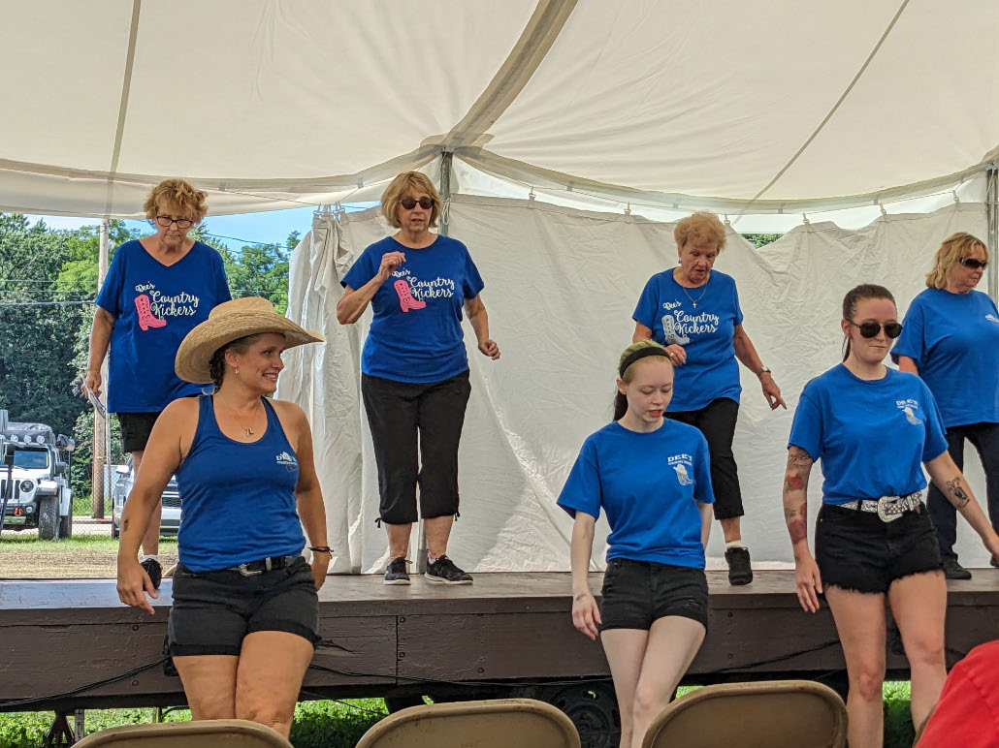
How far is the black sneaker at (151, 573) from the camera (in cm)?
385.7
